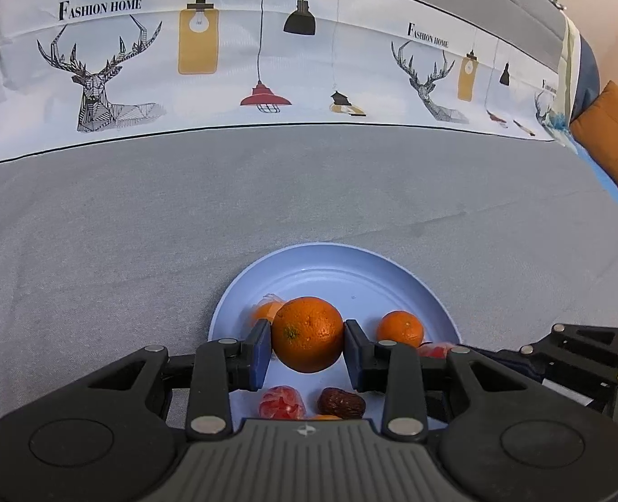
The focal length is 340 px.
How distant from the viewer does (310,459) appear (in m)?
0.052

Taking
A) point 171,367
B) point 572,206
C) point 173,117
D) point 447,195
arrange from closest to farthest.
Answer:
point 171,367, point 173,117, point 447,195, point 572,206

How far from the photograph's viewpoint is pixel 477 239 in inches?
15.43

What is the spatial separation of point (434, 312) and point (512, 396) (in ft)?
0.742

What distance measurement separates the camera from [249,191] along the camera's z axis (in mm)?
347

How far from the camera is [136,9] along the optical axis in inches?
13.65

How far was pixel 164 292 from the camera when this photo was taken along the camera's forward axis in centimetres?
25.0

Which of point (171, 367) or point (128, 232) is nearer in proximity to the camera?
point (171, 367)

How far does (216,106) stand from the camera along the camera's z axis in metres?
0.437

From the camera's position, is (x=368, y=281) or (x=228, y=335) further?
(x=368, y=281)

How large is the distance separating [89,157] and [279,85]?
314 mm

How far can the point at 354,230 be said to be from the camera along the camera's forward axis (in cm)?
34.7

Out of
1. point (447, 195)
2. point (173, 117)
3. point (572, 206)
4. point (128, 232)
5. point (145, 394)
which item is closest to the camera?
point (145, 394)

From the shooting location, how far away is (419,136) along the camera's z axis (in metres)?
0.537

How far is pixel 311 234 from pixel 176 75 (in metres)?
0.324

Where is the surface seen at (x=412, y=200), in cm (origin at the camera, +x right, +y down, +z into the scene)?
(13.0, -6.3, 40.7)

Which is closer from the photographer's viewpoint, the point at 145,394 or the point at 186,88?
the point at 145,394

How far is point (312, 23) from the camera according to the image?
475 mm

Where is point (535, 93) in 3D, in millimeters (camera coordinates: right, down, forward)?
(733, -506, 817)

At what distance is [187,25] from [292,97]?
0.207 metres

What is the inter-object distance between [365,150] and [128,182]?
0.313 m

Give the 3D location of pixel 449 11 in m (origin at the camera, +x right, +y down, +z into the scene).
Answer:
(0.310, -0.526, 0.553)

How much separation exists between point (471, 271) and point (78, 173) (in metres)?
0.454
